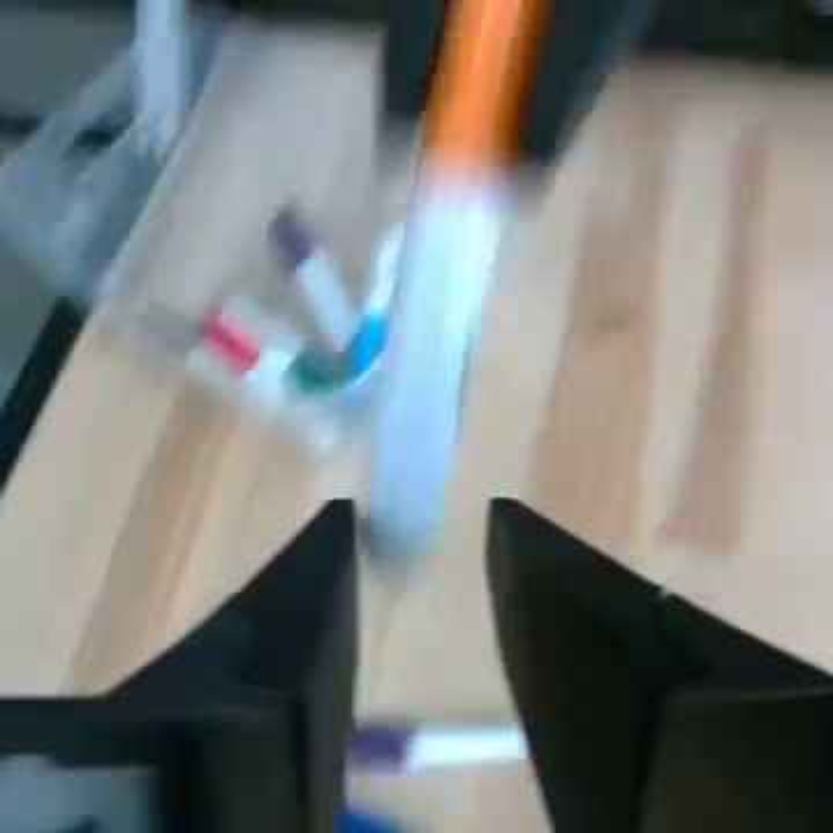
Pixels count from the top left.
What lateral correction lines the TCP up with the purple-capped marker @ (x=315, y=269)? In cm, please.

It comes to 3.7 centimetres to the left.

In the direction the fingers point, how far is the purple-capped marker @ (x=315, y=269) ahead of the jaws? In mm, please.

285 millimetres more.

